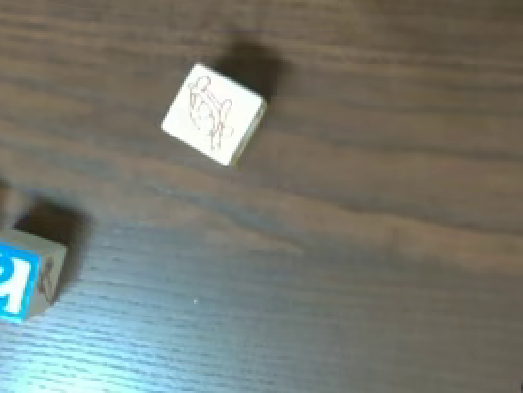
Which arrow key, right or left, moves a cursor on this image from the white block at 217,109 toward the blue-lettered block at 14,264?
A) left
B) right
A) left
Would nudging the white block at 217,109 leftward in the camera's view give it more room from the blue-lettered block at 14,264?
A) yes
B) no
B) no
